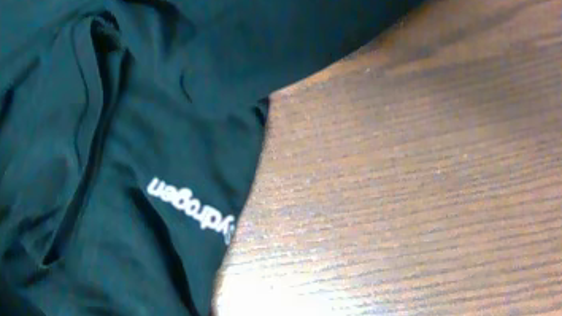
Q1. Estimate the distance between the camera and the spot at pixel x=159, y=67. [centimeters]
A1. 29.9 centimetres

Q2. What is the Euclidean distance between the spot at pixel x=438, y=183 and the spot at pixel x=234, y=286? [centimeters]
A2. 12.4 centimetres

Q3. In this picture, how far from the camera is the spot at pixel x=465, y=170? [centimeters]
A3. 27.4 centimetres

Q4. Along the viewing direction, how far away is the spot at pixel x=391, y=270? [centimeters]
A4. 27.4 centimetres

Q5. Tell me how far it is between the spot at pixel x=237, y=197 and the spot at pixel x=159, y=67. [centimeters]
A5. 8.9 centimetres

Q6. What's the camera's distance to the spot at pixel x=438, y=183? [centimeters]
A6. 27.5 centimetres

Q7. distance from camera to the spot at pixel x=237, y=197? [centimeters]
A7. 28.9 centimetres

